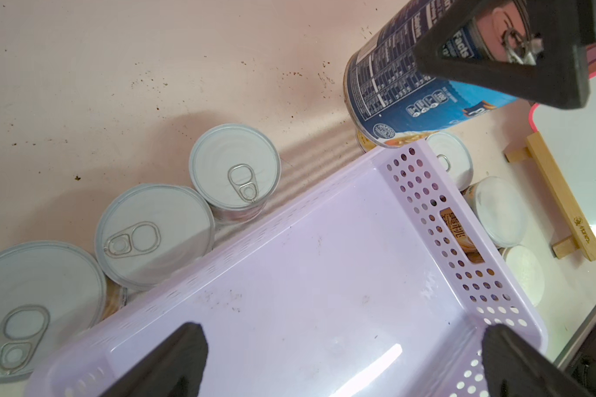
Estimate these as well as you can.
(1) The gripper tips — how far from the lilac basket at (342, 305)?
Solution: 22.9 centimetres
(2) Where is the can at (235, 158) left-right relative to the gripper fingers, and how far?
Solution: 9.3 centimetres left
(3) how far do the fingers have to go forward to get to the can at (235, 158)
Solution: 17.1 centimetres
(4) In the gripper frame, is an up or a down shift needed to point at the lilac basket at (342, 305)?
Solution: down
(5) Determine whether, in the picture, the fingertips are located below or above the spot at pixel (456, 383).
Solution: above
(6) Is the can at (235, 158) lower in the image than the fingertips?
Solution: no
